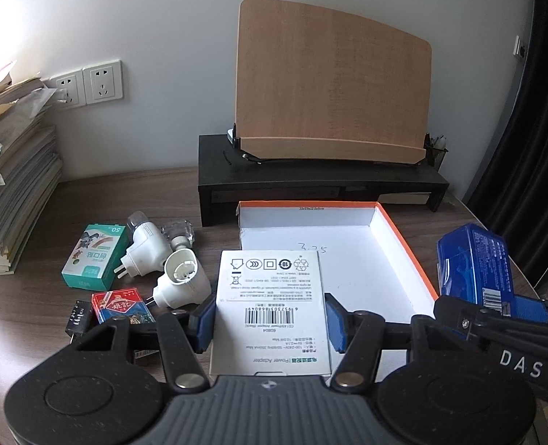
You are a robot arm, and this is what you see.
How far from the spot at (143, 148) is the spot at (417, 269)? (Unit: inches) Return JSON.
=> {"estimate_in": 22.1}
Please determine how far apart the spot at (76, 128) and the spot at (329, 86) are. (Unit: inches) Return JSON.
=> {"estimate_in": 20.4}
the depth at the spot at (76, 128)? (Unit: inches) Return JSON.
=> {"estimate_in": 17.5}
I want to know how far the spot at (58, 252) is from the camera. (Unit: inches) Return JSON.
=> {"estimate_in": 13.3}
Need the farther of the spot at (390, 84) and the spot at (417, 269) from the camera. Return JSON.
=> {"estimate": "spot at (390, 84)"}
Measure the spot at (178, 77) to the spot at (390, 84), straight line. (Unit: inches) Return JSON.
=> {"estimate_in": 15.9}
